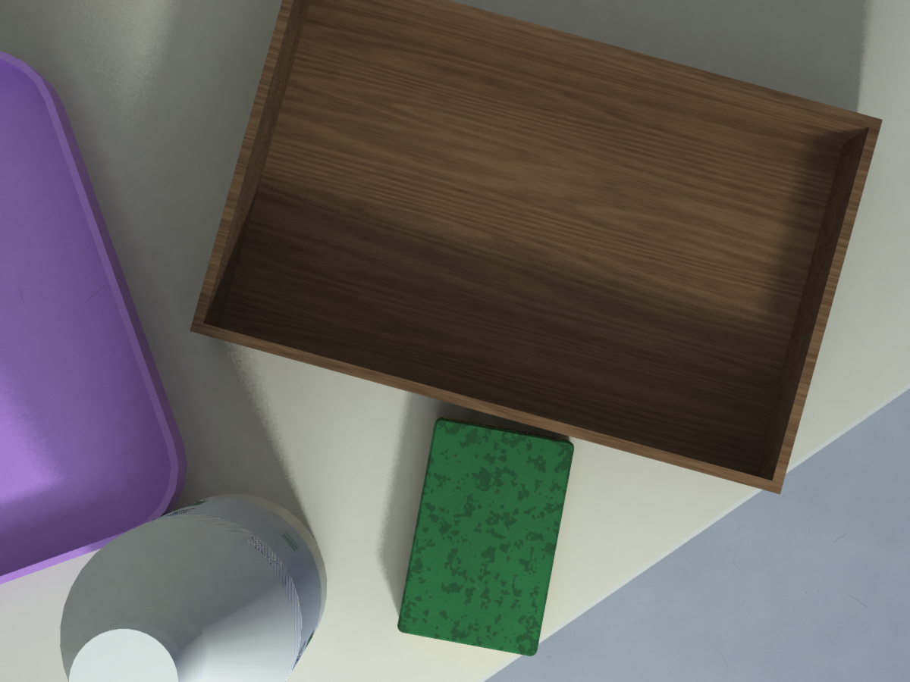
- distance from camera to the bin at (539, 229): 35.9 inches
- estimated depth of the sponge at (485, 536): 34.7 inches
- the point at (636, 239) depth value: 35.9 inches
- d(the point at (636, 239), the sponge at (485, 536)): 5.4 inches
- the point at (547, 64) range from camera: 36.0 inches
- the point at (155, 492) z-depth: 35.8 inches
